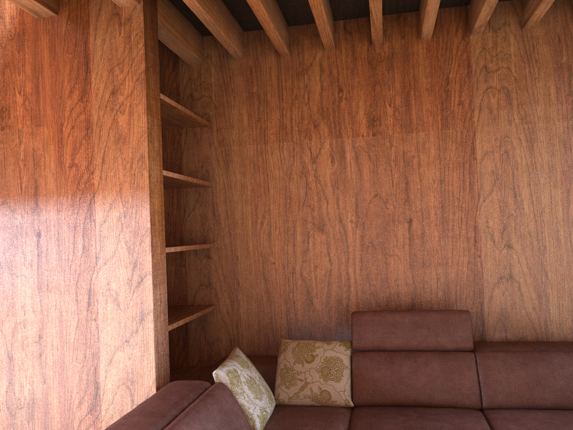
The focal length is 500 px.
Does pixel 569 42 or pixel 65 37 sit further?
pixel 569 42

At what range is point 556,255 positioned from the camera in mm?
2732

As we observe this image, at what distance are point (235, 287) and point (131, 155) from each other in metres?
1.12

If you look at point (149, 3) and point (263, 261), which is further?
point (263, 261)

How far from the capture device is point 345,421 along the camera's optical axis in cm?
236

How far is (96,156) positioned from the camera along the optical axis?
2.32 metres

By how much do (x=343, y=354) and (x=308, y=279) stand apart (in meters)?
0.52

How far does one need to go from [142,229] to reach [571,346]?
7.30 ft

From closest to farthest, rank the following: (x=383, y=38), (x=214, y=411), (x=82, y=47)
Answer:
1. (x=214, y=411)
2. (x=82, y=47)
3. (x=383, y=38)

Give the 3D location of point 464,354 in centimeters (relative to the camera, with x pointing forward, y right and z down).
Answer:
(255, 87, 70)

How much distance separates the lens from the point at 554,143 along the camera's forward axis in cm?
275

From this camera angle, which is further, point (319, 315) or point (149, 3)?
point (319, 315)

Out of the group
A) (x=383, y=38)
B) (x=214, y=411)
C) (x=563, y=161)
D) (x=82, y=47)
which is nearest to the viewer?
(x=214, y=411)

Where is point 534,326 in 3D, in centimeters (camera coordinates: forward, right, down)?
(274, 133, 60)

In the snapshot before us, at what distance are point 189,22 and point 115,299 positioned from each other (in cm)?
166

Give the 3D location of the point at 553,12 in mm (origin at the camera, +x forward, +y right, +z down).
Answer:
(2763, 1439, -1142)

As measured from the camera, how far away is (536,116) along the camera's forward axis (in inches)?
109

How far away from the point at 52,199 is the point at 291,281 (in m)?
1.38

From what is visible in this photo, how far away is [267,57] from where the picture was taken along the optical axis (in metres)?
3.05

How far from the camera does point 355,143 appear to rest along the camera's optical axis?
9.66 feet

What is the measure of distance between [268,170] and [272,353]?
3.65ft

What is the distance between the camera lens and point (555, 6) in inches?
109

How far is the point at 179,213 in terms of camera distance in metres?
3.14
